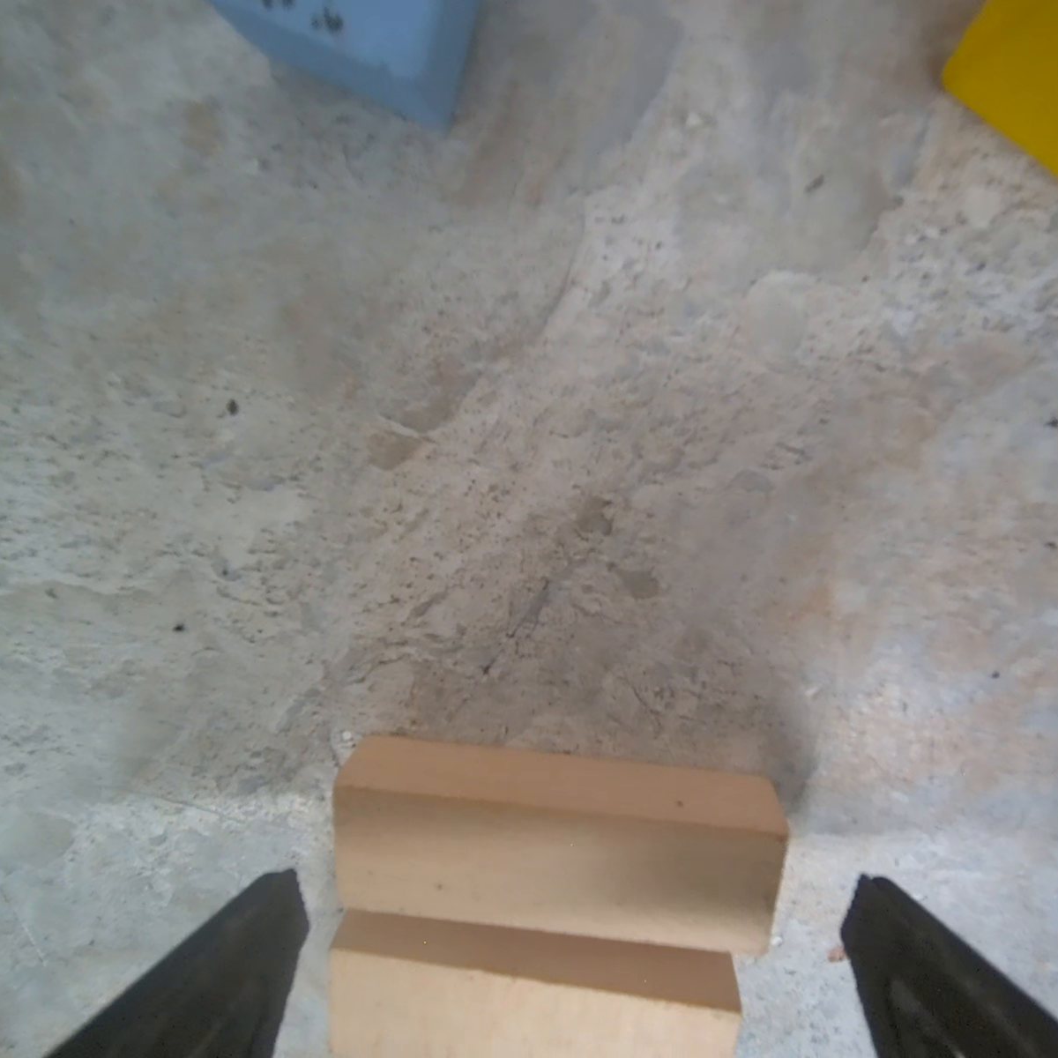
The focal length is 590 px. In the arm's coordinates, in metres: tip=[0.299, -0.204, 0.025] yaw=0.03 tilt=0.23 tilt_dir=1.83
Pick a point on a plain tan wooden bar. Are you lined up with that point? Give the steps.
Plain tan wooden bar: pixel (614, 850)
Where the gripper would land: (571, 882)
Error right in the picture ≈ 0.007 m
Error up in the picture ≈ 0.006 m
Picture right, in the arm's axes = (cos(yaw), sin(yaw)) = (cos(0.03), sin(0.03)) = (1.000, 0.030)
Picture up, in the arm's axes = (-sin(yaw), cos(yaw)) = (-0.030, 1.000)
Move = error right × picture right + error up × picture up = 0.007 × (1.000, 0.030) + 0.006 × (-0.030, 1.000) = (0.007, 0.006) m
Goal = tip + move = (0.299, -0.204) + (0.007, 0.006) = (0.306, -0.198) m
Distance to move = √(0.007² + 0.006²) = 0.009 m
Lined up (within 0.02 m)? 0.009 < 0.02, so yes
